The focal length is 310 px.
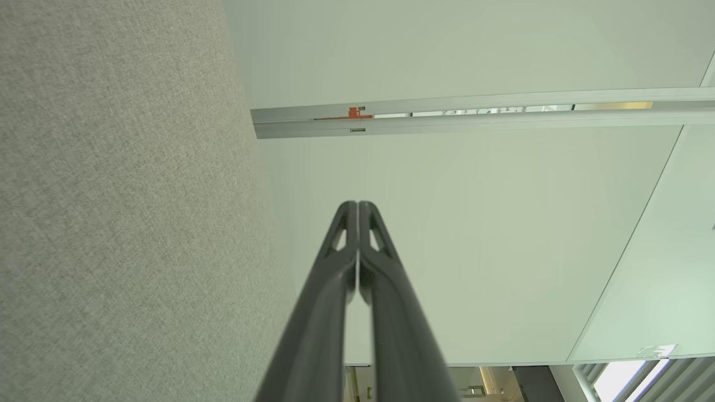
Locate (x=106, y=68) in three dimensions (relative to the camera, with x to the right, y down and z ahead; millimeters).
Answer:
(-139, -73, 161)

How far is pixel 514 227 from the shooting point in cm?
83.0

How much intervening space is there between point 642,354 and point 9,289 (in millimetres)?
1605

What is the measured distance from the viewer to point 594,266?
2.927 feet

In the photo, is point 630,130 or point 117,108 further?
point 630,130

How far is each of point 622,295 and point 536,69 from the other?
2.546ft

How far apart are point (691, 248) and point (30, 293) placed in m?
1.289

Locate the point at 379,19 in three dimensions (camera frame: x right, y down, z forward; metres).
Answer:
(0.042, -0.354, 0.593)

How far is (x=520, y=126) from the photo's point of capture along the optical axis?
67.8 cm

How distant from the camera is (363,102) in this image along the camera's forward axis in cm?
67.8

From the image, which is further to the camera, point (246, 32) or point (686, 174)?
point (686, 174)

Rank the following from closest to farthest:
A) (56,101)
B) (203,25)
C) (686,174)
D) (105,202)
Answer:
(56,101) < (105,202) < (203,25) < (686,174)

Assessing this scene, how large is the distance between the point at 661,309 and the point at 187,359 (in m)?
1.339

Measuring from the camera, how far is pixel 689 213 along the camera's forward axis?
787 mm

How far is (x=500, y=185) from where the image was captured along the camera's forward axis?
2.522 feet

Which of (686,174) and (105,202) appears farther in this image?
(686,174)

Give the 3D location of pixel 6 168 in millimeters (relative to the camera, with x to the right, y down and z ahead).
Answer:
(-143, -13, 115)

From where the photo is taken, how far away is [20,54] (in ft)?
0.390

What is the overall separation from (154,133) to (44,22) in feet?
0.259

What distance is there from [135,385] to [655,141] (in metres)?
0.988

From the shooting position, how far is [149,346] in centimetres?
19.1

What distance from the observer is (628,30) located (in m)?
0.576

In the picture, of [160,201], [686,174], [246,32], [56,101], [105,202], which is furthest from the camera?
[686,174]
